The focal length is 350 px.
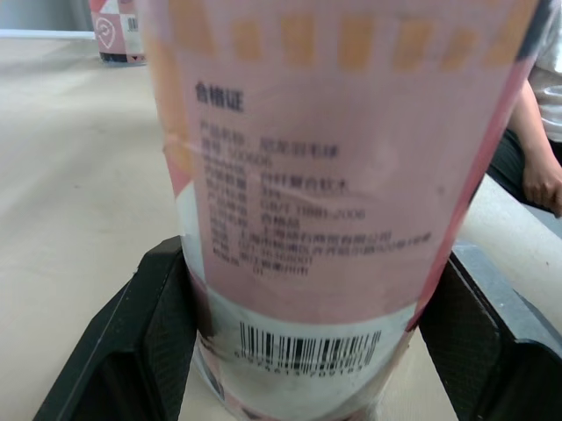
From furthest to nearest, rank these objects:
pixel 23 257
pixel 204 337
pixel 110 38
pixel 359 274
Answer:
pixel 110 38, pixel 23 257, pixel 204 337, pixel 359 274

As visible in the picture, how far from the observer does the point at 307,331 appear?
0.06 metres

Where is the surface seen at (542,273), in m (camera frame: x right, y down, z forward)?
(0.111, 0.027, 0.146)

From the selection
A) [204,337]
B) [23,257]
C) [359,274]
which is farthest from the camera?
[23,257]

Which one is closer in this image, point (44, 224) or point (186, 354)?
point (186, 354)

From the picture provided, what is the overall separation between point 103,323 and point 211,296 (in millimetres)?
19

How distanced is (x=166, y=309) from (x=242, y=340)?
0.02 meters

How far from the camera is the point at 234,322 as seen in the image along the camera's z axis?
0.07 metres

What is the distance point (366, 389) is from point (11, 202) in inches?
7.51

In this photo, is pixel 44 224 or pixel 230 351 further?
pixel 44 224

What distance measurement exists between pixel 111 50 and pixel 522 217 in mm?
487

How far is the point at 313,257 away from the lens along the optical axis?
5.5cm

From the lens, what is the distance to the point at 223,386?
3.22 inches

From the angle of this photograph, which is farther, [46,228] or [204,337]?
[46,228]

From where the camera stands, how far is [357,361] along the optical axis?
0.220ft

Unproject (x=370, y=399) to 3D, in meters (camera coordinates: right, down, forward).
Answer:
(0.020, 0.044, 0.079)

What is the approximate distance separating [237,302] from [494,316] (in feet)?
0.15

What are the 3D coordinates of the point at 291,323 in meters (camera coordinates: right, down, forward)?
(0.001, 0.020, 0.061)

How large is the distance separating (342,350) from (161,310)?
3.4 centimetres

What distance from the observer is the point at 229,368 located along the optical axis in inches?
2.98

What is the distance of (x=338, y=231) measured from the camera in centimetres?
5.4

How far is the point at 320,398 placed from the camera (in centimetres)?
7.2

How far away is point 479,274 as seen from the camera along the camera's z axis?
66 mm
